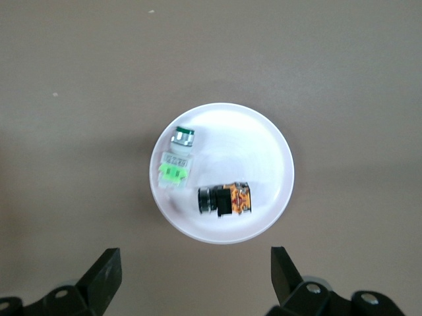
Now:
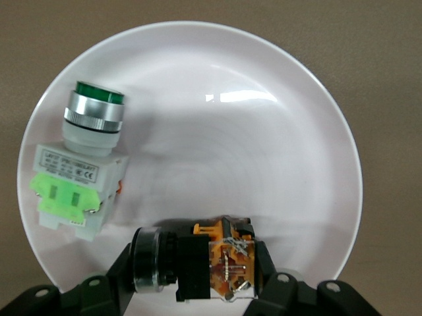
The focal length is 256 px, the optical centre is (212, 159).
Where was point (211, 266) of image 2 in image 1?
[231, 200]
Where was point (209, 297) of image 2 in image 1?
[231, 213]
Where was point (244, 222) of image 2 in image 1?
[245, 183]
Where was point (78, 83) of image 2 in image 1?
[177, 127]
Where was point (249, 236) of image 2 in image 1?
[247, 187]
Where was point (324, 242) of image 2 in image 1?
[282, 190]
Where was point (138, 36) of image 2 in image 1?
[200, 108]
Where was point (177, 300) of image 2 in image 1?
[218, 215]
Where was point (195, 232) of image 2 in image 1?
[224, 187]
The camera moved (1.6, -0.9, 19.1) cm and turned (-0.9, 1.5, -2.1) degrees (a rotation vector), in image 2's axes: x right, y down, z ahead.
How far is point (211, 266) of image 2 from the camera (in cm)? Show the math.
Match in image 1: (231, 200)
Lens distortion: small
With the camera's turn undone = (231, 200) rotated by (0.9, -1.5, 2.1) degrees = (223, 196)
Shift in y = 196 - 266 = -70 px
Pixels from centre = 196 - 159 = 37 px
Depth = (focal length * move down - pixels from centre * move ahead) / shift = (256 * (-0.9) - 37 * 19.1) / (-70) = (-230.4 - 706.7) / (-70) = -937.1 / (-70) = 13.4 cm
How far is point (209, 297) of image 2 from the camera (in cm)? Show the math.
Match in image 1: (231, 213)
Lens distortion: small
With the camera's turn undone = (231, 213) rotated by (0.9, -1.5, 2.1) degrees = (222, 209)
Shift in y = 209 - 297 = -88 px
Pixels from centre = 209 - 159 = 50 px
Depth = (focal length * move down - pixels from centre * move ahead) / shift = (256 * (-0.9) - 50 * 19.1) / (-88) = (-230.4 - 955) / (-88) = -1185.4 / (-88) = 13.5 cm
